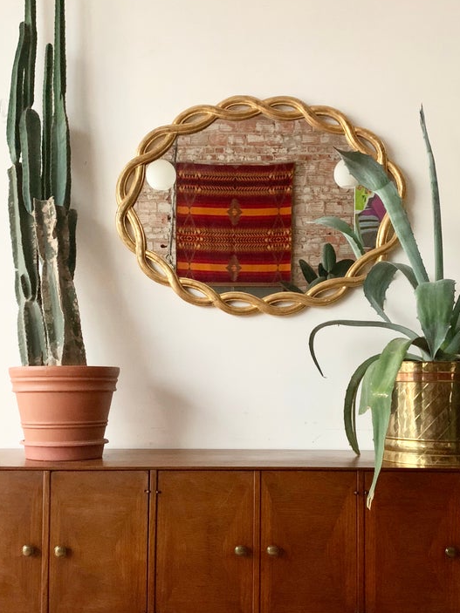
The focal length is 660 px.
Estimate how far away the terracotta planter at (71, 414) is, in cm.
186.7
